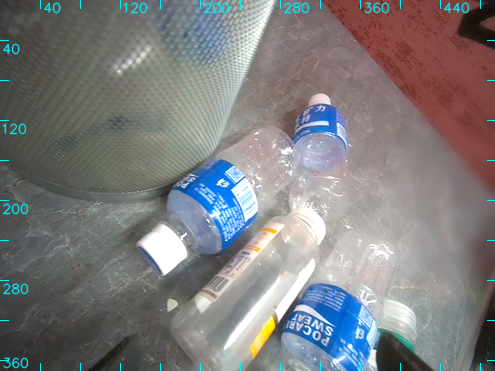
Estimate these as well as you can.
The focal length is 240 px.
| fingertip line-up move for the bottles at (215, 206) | 3 cm left, 1 cm up |
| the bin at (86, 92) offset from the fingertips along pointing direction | 7 cm |
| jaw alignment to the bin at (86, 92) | 8 cm left, 8 cm up |
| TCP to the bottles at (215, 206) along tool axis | 10 cm |
